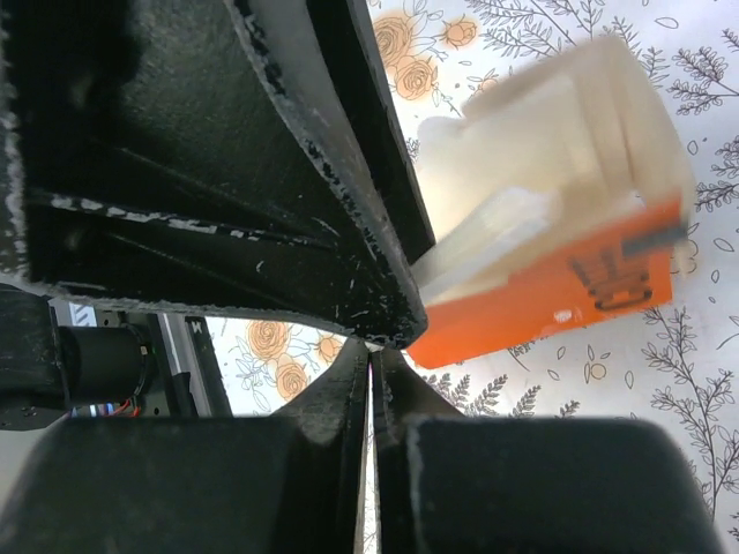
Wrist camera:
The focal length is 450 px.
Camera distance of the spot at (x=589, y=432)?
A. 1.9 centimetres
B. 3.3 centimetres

B. 3.3 centimetres

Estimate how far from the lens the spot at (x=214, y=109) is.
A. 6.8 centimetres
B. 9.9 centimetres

A. 6.8 centimetres

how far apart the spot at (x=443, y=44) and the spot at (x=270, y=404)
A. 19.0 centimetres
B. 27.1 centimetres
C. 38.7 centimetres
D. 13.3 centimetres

B. 27.1 centimetres

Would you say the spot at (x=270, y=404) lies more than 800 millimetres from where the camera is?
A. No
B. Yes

A. No

